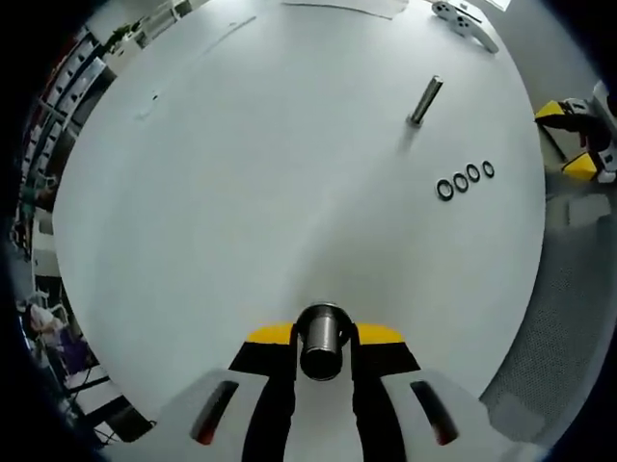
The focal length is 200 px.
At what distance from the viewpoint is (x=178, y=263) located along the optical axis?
0.15 m

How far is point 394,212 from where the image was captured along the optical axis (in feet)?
0.49

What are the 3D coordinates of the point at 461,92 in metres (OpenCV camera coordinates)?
(0.181, -0.182, 0.167)

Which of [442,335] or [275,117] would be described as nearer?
[442,335]

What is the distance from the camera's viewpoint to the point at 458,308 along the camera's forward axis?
0.454 ft

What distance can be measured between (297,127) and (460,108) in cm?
19.3

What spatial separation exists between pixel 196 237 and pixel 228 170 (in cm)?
6.5

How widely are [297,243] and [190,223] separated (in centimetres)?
10.1

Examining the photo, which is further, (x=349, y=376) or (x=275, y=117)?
(x=275, y=117)

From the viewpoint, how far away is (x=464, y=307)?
0.453 feet

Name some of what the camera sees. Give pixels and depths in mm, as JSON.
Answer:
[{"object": "white table", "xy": [270, 192], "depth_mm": 157}, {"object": "short metal cylinder", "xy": [322, 339], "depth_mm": 91}, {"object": "threaded metal stud", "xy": [424, 99], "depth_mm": 126}]

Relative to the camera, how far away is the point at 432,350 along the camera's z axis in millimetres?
135

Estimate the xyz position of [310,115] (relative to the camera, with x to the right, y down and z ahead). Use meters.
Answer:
(-0.009, -0.108, 0.165)

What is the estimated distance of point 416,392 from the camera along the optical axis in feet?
0.15

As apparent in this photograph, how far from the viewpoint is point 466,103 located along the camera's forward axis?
0.17 metres

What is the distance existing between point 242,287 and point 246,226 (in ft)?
0.16

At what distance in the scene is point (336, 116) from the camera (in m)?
0.16
